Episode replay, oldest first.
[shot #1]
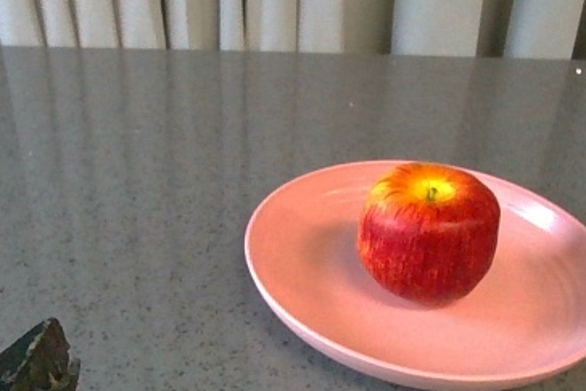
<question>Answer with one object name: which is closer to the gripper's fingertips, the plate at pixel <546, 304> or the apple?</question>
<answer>the apple</answer>
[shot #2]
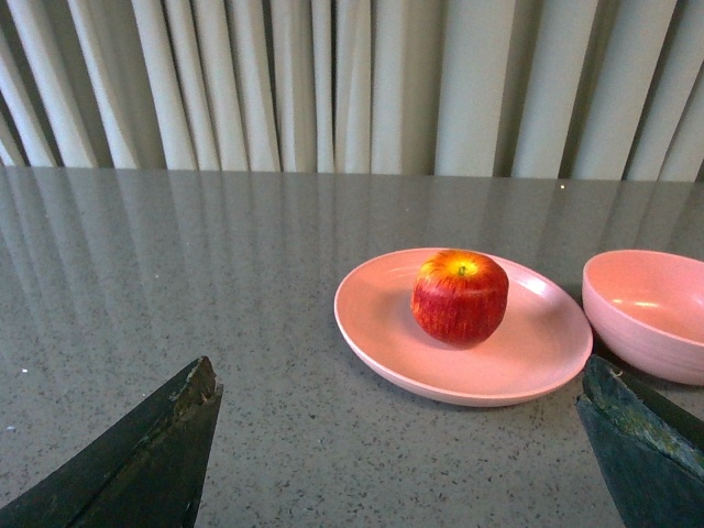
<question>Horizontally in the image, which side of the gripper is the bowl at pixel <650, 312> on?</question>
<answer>right</answer>
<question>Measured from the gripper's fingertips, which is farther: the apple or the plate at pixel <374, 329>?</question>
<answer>the plate</answer>
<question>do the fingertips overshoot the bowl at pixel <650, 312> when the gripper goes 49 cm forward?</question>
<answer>yes</answer>
